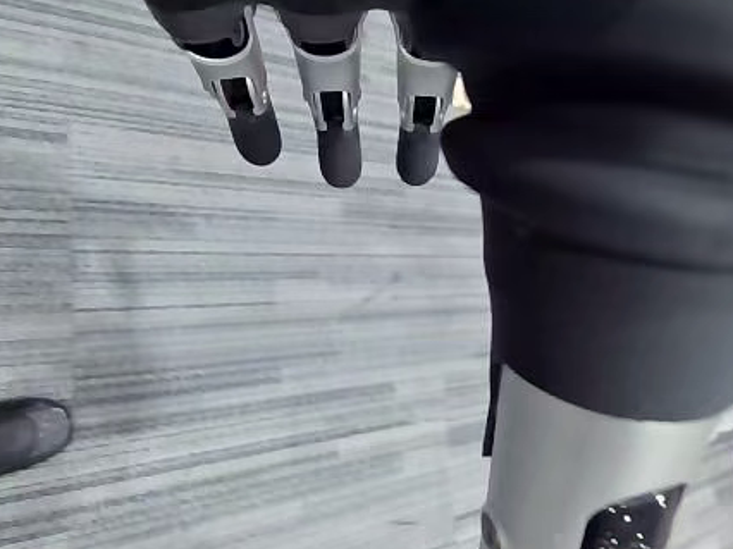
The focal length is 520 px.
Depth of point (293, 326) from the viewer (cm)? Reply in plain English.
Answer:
Maybe 63.6 cm.
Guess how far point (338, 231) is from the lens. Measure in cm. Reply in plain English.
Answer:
Around 66.0 cm.
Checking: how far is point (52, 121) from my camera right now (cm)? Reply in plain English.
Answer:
It's 56.8 cm away.
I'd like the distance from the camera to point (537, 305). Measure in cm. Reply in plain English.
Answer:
I'd estimate 6.8 cm.
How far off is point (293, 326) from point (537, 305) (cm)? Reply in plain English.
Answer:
Close to 58.1 cm.
